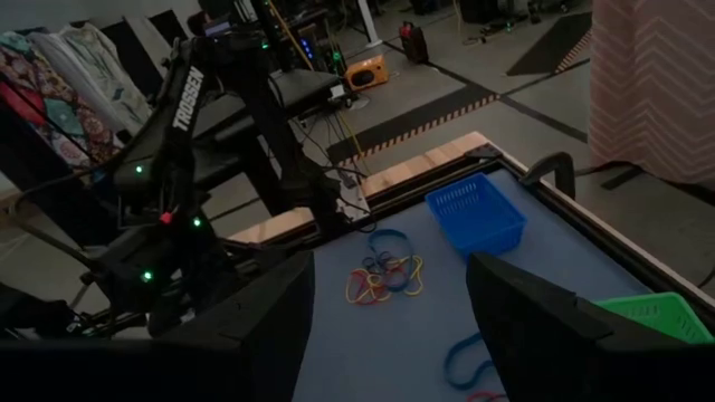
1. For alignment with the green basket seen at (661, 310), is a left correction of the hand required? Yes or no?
No.
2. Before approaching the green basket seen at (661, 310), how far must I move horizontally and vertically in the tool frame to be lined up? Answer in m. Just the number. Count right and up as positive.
0.308, -0.185
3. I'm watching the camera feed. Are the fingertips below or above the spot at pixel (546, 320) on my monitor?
Above.
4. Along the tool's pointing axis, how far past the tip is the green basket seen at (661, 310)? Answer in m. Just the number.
0.221
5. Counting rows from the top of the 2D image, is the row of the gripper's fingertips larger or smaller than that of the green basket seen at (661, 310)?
Smaller.
